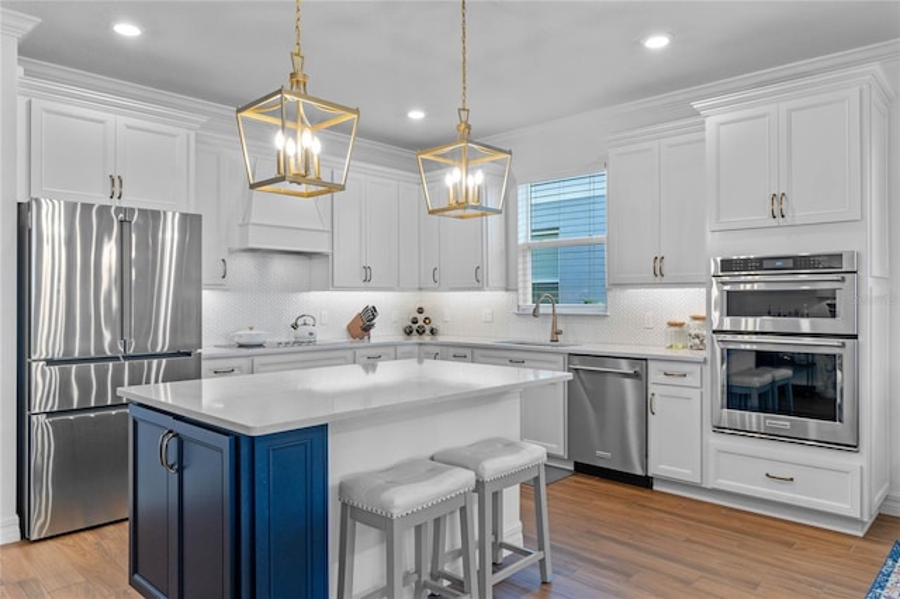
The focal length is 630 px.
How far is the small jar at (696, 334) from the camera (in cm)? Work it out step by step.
Edge pixels: (697, 314), (697, 350)
Real size ≈ 25.8 cm
Size in pixels = 350 - 314 = 36 px
Depth = focal length · real size / size in pixels = 630 · 25.8 / 36 = 451.5 cm
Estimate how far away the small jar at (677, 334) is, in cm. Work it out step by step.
Edge pixels: (676, 320), (676, 348)
Real size ≈ 21.3 cm
Size in pixels = 348 - 320 = 28 px
Depth = focal length · real size / size in pixels = 630 · 21.3 / 28 = 479.2 cm
